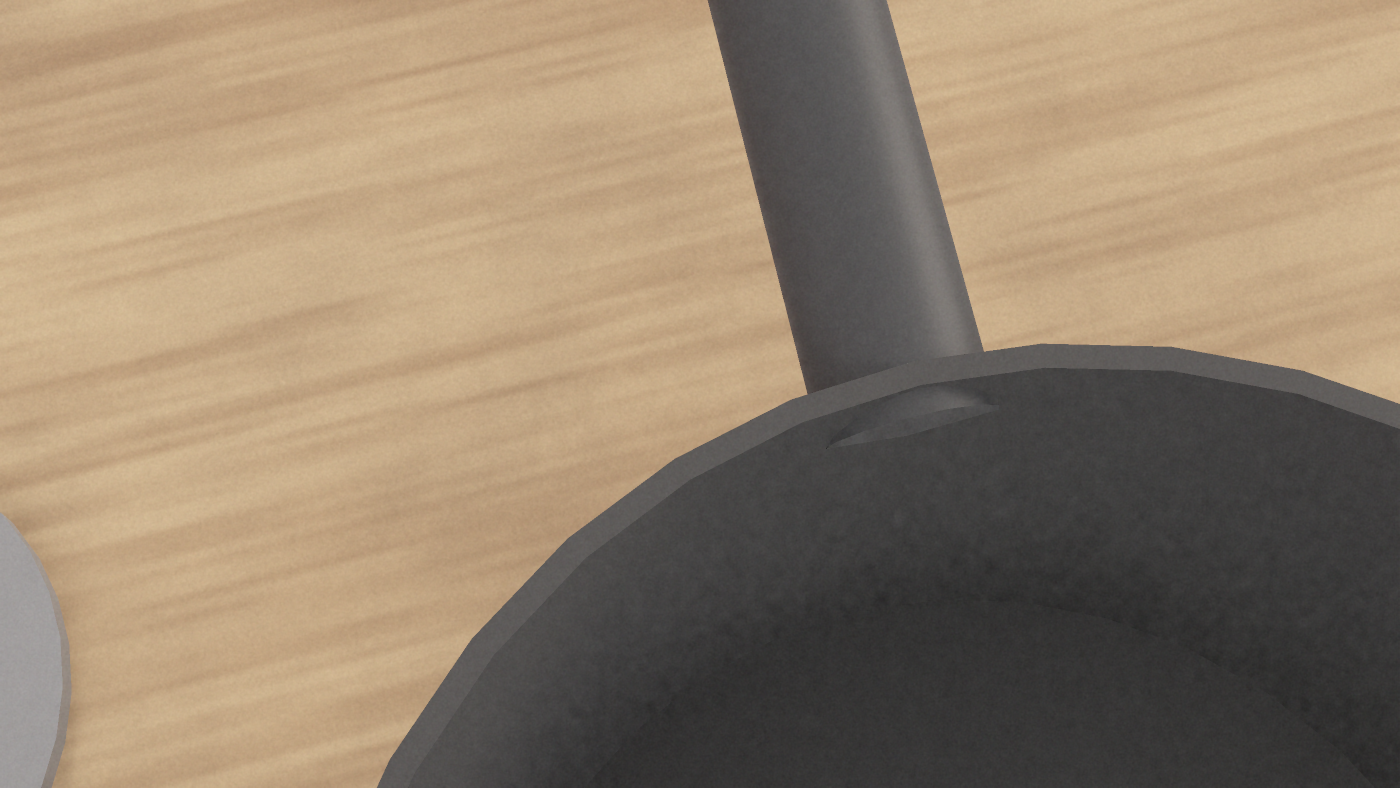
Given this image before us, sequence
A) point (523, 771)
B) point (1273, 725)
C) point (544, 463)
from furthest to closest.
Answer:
1. point (544, 463)
2. point (1273, 725)
3. point (523, 771)

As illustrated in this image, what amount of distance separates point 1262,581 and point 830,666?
69 millimetres

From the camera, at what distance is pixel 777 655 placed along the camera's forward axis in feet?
0.860

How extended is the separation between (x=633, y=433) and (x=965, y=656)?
6.8 cm

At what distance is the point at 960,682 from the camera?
0.260m

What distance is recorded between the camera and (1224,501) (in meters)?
0.211

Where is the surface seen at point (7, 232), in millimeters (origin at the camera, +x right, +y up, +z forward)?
(-128, 30, 296)

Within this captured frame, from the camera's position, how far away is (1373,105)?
306mm

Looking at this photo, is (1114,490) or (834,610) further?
(834,610)

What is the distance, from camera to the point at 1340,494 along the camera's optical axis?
19.8cm

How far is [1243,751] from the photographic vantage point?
0.256 meters

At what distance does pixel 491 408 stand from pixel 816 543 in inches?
3.22

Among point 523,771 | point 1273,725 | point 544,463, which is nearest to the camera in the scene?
point 523,771

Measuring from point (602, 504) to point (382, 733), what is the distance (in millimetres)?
52

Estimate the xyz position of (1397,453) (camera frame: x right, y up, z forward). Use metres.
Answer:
(0.080, -0.007, 0.184)

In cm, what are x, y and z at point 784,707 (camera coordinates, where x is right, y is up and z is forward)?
(1.4, -5.0, 25.9)

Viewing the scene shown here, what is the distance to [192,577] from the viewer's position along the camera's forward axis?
0.891ft

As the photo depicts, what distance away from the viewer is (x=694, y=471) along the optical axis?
0.178m

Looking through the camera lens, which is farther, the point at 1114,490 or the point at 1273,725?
the point at 1273,725

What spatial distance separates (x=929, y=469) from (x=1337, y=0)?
0.168 m

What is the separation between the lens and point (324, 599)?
0.886 feet

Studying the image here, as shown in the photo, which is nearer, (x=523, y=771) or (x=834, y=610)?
(x=523, y=771)

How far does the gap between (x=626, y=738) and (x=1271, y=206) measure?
0.154 meters
